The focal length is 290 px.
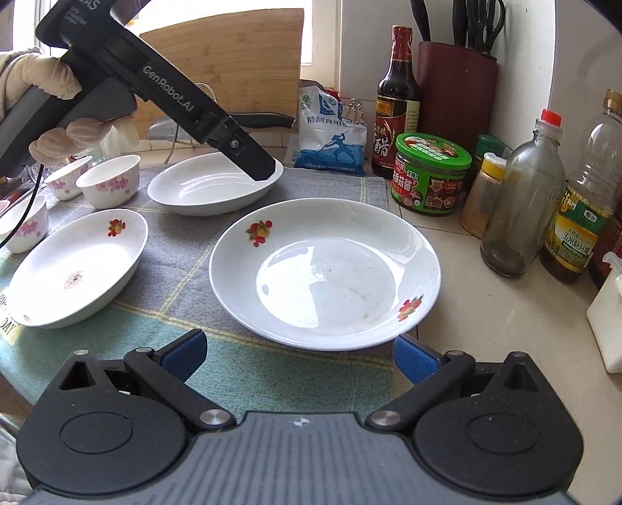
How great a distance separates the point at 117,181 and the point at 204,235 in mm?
174

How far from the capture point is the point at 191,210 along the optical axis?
303mm

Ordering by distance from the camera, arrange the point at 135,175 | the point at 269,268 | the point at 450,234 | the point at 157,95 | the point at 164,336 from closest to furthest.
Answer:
1. the point at 157,95
2. the point at 164,336
3. the point at 269,268
4. the point at 450,234
5. the point at 135,175

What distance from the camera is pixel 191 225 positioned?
32.4 centimetres

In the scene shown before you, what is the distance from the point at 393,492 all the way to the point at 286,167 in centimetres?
46.0

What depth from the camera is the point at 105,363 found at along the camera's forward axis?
78 millimetres

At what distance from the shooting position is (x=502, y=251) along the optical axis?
24.5 cm

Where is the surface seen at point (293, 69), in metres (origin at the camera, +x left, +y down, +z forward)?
(0.010, -0.337, 0.420)

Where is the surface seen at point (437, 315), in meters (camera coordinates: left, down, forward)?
(-0.115, 0.042, 0.222)

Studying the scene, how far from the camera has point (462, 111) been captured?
1.102ft

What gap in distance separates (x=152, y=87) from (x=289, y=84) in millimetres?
404

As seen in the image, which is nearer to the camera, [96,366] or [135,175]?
[96,366]

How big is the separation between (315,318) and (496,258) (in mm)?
203

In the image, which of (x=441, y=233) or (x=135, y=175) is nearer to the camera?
(x=441, y=233)

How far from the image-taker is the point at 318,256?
267mm

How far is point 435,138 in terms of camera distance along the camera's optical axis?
353 millimetres

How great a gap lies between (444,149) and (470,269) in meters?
0.167

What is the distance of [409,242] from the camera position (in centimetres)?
24.6

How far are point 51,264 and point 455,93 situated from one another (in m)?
0.584

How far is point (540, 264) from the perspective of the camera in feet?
0.881

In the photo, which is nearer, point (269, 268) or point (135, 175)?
point (269, 268)

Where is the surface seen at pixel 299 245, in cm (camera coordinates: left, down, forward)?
(0.0, -1.9, 28.1)

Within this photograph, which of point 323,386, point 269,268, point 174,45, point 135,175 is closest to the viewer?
point 323,386
